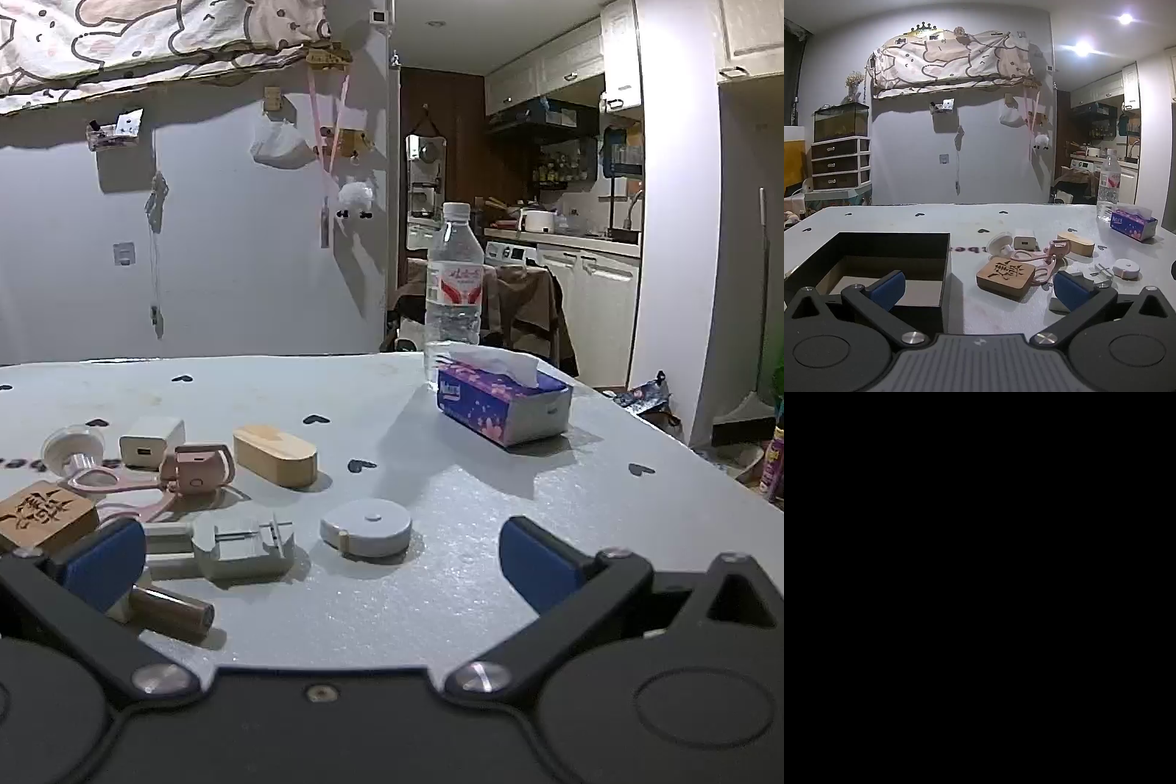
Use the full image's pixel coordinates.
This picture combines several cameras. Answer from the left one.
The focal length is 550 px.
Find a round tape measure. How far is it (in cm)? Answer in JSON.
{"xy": [364, 527], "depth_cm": 33.8}
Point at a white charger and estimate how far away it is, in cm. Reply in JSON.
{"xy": [151, 441], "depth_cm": 44.6}
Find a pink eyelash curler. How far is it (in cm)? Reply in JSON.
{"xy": [197, 471], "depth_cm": 39.4}
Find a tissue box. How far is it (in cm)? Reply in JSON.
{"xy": [502, 401], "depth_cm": 47.7}
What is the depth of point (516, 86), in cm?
274.1
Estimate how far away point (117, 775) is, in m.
0.038
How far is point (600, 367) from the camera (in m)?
2.094
